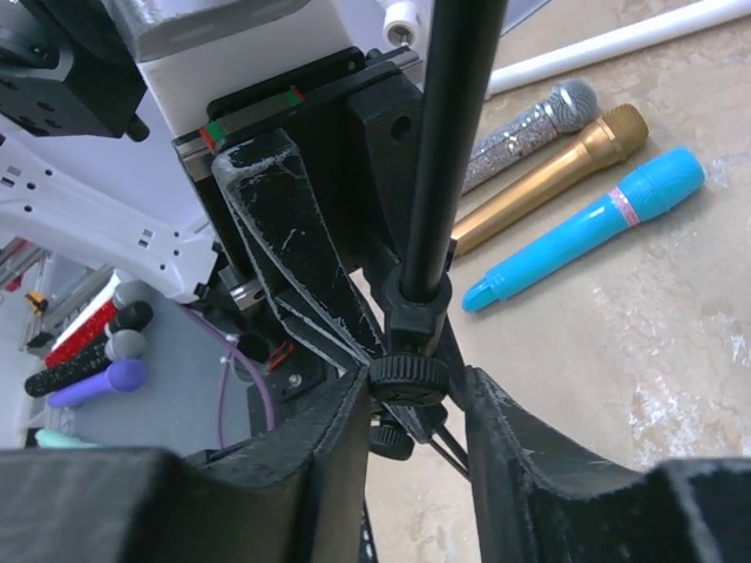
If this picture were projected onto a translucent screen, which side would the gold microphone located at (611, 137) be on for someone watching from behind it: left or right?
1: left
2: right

1

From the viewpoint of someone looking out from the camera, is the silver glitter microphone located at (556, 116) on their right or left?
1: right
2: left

1

